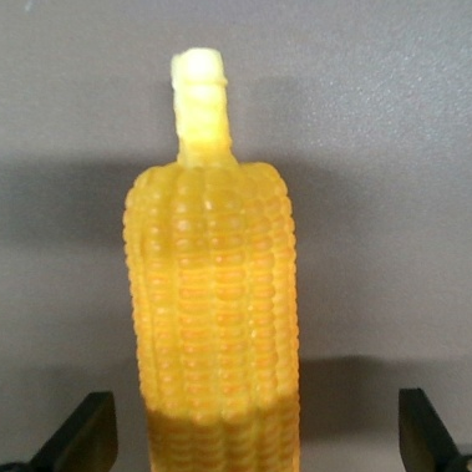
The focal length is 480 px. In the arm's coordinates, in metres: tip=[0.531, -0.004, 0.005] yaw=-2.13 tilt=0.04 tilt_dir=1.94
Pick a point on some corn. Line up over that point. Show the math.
Corn: pixel (208, 224)
Going straight down, the gripper lands at: (258, 396)
Offset right in the picture ~ -0.008 m
Offset up in the picture ~ 0.064 m
Picture right, in the arm's axes = (cos(yaw), sin(yaw)) = (cos(-2.13), sin(-2.13)) = (-0.531, -0.848)
Picture up, in the arm's axes = (-sin(yaw), cos(yaw)) = (0.848, -0.531)
Move = offset right * picture right + offset up * picture up = -0.008 * (-0.531, -0.848) + 0.064 * (0.848, -0.531) = (0.059, -0.027) m
Goal = tip + move = (0.531, -0.004) + (0.059, -0.027) = (0.590, -0.031) m
Length of the move = sqrt(0.059**2 + (-0.027)**2) = 0.065 m
Lined up before moving (within 0.02 m)? 0.065 >= 0.02, so no
